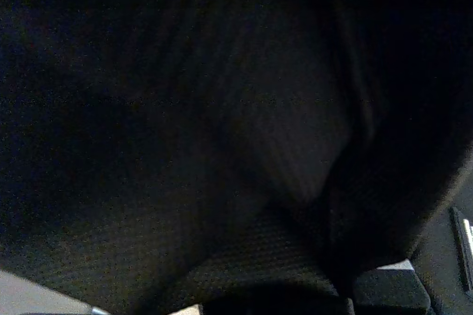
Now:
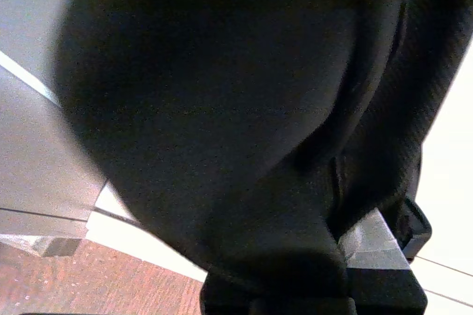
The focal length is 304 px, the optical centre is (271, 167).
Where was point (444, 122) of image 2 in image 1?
out of view
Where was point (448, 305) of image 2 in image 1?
out of view
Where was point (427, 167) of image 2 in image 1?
out of view
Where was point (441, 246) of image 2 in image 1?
out of view
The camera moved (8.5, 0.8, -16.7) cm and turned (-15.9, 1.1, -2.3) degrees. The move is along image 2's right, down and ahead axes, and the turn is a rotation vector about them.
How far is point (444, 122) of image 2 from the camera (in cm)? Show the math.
Same point in image 1: out of view, so can't triangulate
Depth ≈ 39.2 cm
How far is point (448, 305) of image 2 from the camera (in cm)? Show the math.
Same point in image 1: out of view, so can't triangulate
Depth ≈ 34.1 cm
